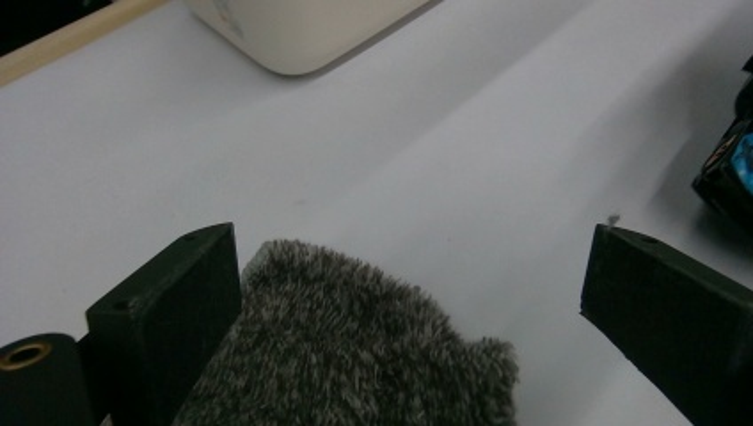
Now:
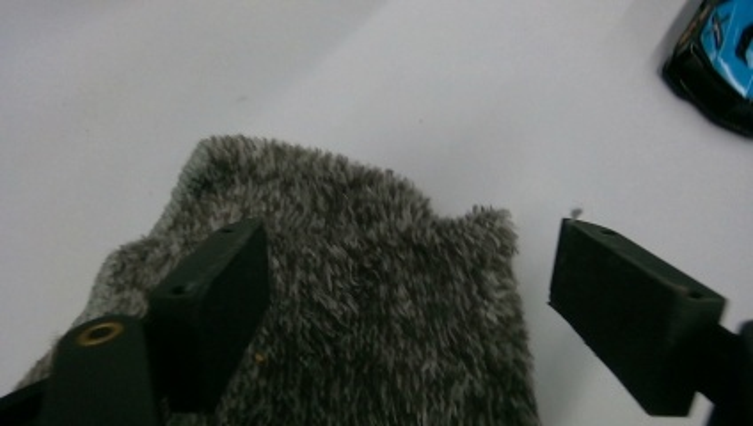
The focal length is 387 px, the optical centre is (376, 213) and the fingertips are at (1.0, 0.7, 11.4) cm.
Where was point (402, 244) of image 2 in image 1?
[421, 359]
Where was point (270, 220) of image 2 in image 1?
[312, 317]
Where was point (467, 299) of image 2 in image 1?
[471, 418]
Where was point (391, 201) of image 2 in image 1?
[416, 316]
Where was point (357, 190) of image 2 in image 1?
[388, 302]
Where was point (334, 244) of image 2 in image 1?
[364, 349]
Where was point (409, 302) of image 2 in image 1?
[422, 412]
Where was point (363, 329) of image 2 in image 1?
out of view
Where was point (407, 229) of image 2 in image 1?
[426, 347]
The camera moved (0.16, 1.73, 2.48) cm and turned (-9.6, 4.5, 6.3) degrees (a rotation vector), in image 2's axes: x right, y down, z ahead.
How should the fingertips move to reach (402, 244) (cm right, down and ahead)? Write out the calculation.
Same point in image 1: (421, 359)
Lens distortion: small
With the camera's turn undone = (421, 359) rotated by (9.6, -4.5, -6.3) degrees = (400, 284)
Shift in y = 284 − 244 = 40 px
Pixels from centre = 284 − 213 = 71 px
Depth = (focal length × move down − pixels from centre × move ahead) ÷ shift = (387 × 1.73 − 71 × 2.48) ÷ 40 = (669.51 − 176.08) ÷ 40 = 493.43 ÷ 40 = 12.3 cm
Right of the camera = (x − centre x) × depth ÷ focal length = (402 − 376) × 12.3 ÷ 387 = 0.8 cm
Down from the camera = (y − centre y) × depth ÷ focal length = (244 − 213) × 12.3 ÷ 387 = 1.0 cm
Offset = (right, down, depth) − fingertips = (0.8, 1.0, 12.3) − (1.0, 0.7, 11.4) = (-0.2, 0.3, 0.9) cm
Between the fingers? maybe
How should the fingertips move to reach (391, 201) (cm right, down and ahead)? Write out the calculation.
Same point in image 1: (416, 316)
Lens distortion: small
With the camera's turn undone = (416, 316) rotated by (9.6, -4.5, -6.3) degrees = (392, 245)
Shift in y = 245 − 201 = 44 px
Pixels from centre = 245 − 213 = 32 px
Depth = (focal length × move down − pixels from centre × move ahead) ÷ shift = (387 × 1.73 − 32 × 2.48) ÷ 44 = (669.51 − 79.36) ÷ 44 = 590.15 ÷ 44 = 13.4 cm
Right of the camera = (x − centre x) × depth ÷ focal length = (391 − 376) × 13.4 ÷ 387 = 0.5 cm
Down from the camera = (y − centre y) × depth ÷ focal length = (201 − 213) × 13.4 ÷ 387 = -0.4 cm
Offset = (right, down, depth) − fingertips = (0.5, -0.4, 13.4) − (1.0, 0.7, 11.4) = (-0.5, -1.1, 2.0) cm
Between the fingers? no
